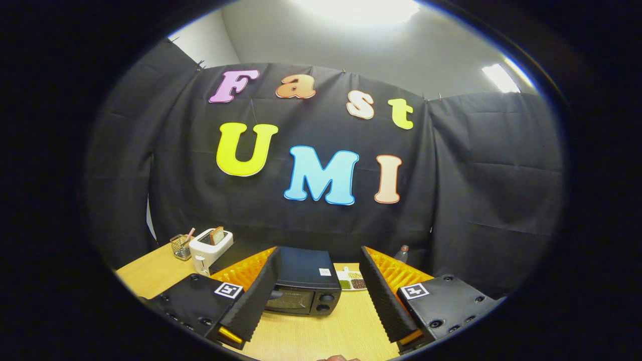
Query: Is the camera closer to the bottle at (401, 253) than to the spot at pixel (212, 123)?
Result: yep
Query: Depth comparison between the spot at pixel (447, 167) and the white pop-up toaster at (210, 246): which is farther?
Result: the spot at pixel (447, 167)
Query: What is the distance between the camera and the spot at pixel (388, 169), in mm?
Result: about 872 millimetres
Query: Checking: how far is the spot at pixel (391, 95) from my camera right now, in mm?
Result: about 929 millimetres
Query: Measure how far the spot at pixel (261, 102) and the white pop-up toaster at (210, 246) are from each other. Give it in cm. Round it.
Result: about 86 centimetres
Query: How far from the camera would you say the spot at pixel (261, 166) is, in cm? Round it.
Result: about 76 centimetres
